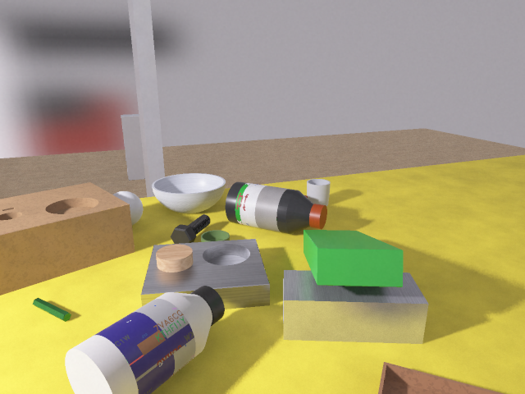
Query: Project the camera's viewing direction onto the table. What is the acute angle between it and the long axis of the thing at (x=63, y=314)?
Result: about 59 degrees
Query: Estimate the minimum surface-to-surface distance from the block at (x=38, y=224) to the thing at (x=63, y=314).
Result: about 4.0 cm
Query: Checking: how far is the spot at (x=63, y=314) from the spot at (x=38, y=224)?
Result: about 10.2 cm
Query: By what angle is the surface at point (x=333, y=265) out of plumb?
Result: about 19 degrees
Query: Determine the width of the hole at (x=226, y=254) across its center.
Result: about 4.9 cm
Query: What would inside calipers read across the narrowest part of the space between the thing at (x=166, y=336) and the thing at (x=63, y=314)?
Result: about 8.5 cm
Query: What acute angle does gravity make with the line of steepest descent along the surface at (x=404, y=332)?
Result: about 0 degrees
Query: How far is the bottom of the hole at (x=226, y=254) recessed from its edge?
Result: about 1.4 cm
